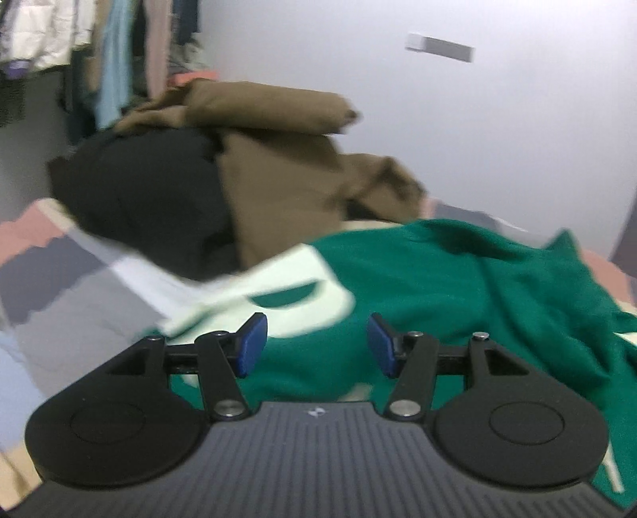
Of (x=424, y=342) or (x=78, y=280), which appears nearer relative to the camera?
(x=424, y=342)

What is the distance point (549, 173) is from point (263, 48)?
1.828 meters

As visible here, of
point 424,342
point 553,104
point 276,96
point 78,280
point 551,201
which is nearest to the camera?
point 424,342

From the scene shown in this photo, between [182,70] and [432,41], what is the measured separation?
4.701 ft

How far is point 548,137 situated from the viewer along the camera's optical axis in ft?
3.709

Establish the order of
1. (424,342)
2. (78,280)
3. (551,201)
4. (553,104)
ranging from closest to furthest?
(424,342)
(78,280)
(553,104)
(551,201)

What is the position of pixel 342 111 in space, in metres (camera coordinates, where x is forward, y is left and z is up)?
(0.414, -0.036, 0.212)

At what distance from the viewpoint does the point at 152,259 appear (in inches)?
13.90

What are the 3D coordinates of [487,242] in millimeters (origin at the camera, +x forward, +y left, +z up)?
(411, -263, 15)

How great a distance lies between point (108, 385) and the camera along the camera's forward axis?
57 millimetres

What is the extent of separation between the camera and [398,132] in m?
1.485

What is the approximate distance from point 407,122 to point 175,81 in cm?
132.1

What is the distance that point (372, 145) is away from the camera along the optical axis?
5.163 feet

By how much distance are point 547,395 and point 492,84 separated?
1.644 m

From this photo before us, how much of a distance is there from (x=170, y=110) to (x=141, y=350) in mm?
460

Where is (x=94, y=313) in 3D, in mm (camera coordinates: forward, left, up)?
(273, 268, -73)

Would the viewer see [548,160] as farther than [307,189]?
Yes

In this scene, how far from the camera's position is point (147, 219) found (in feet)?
1.131

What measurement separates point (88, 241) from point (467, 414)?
50.7 centimetres

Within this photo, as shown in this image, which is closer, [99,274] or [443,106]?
[99,274]

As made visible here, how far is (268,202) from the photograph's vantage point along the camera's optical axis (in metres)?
0.381

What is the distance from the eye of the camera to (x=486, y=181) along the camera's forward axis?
55.02 inches

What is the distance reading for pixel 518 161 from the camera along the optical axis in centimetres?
126.8
